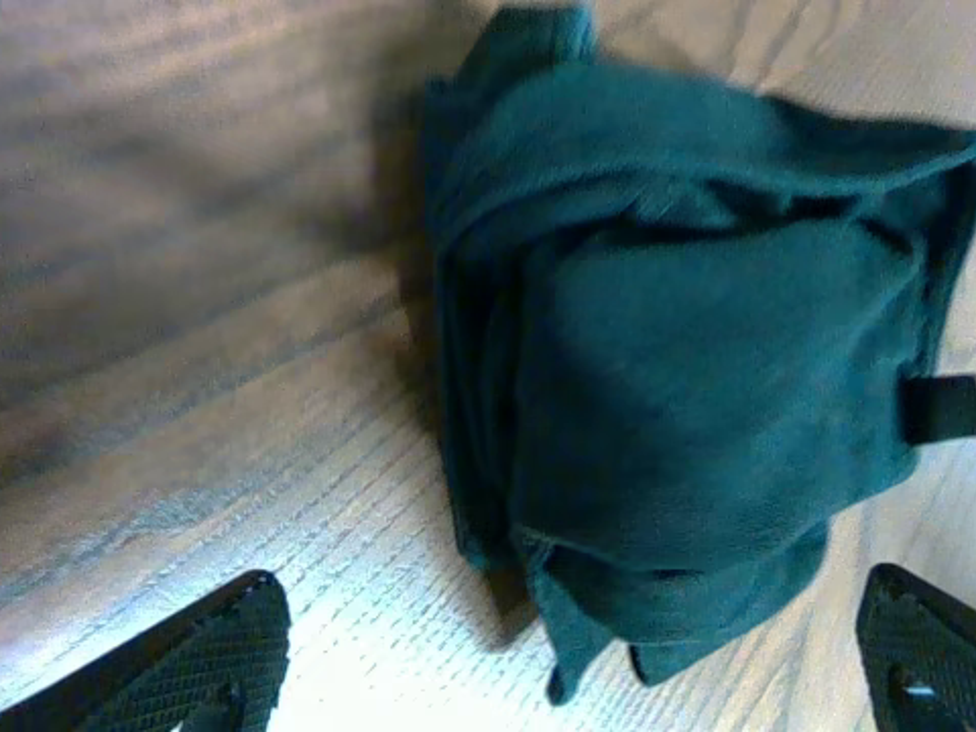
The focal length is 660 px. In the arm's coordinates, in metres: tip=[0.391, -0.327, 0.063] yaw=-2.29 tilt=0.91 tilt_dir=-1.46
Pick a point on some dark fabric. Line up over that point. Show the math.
Dark fabric: pixel (702, 236)
Going straight down, the gripper lands at: (350, 554)
Gap right in the picture ~ 0.041 m
Gap up in the picture ~ 0.066 m
Picture right, in the arm's axes = (cos(yaw), sin(yaw)) = (cos(-2.29), sin(-2.29)) = (-0.659, -0.752)
Picture up, in the arm's axes = (-sin(yaw), cos(yaw)) = (0.752, -0.659)
Move = gap right * picture right + gap up * picture up = 0.041 * (-0.659, -0.752) + 0.066 * (0.752, -0.659) = (0.023, -0.074) m
Target = tip + move = (0.391, -0.327) + (0.023, -0.074) = (0.414, -0.401) m
Length of the move = sqrt(0.023**2 + (-0.074)**2) = 0.077 m
Lined up already (within 0.02 m)? 0.077 >= 0.02, so no
